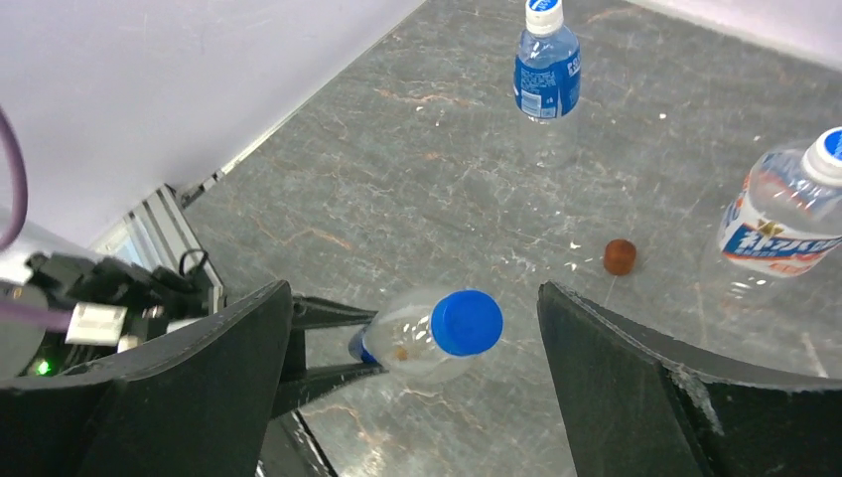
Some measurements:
To line the gripper up with the blue-and-white cap at (x=548, y=24), it needs to move 0.112 metres to the right.
Out of the bottle at (x=548, y=65) and the blue cap at (x=466, y=320), the TCP is closer to the blue cap.
The approach depth from the fingertips to the blue-and-white cap at (x=548, y=24) is about 0.290 metres.
